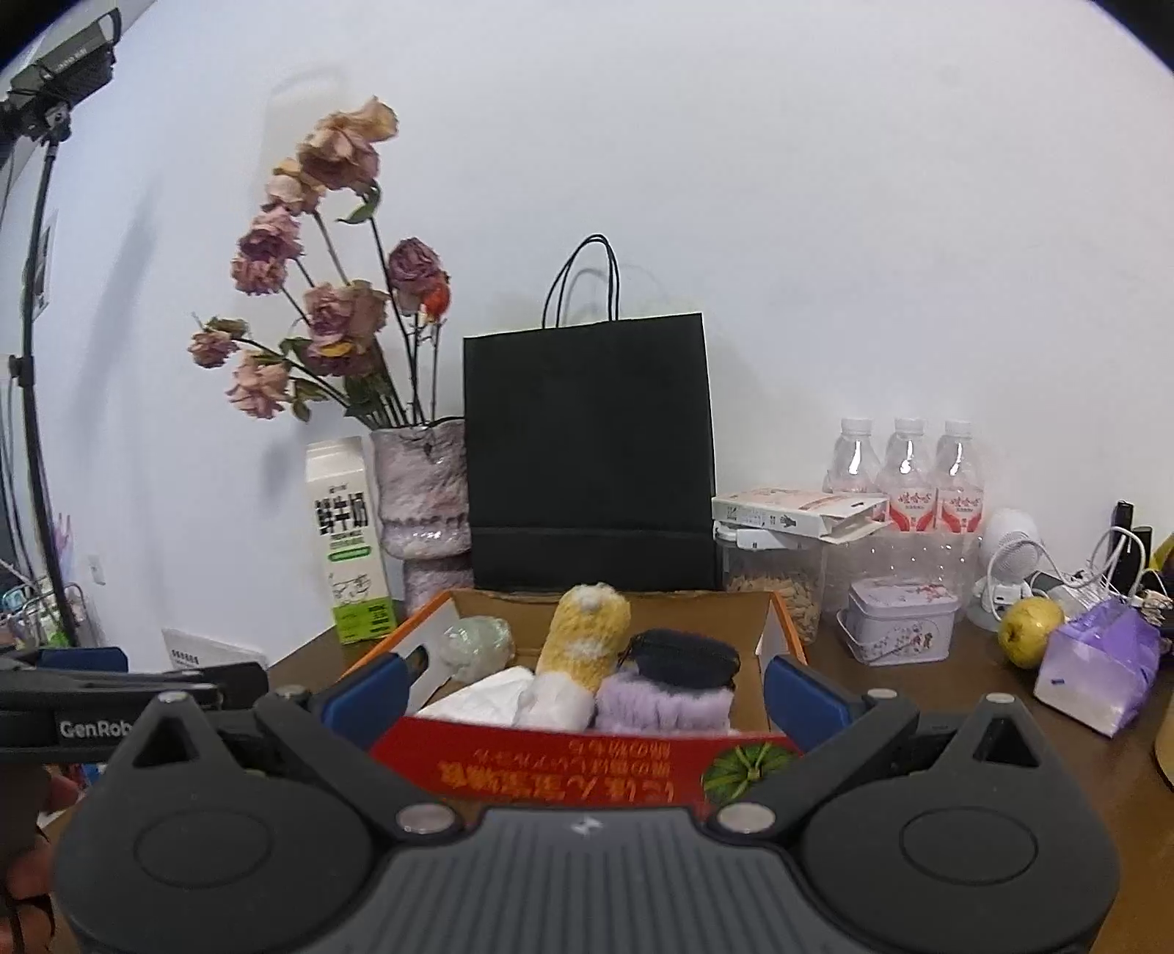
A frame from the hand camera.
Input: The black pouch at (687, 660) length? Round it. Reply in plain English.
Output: Maybe 0.07 m.
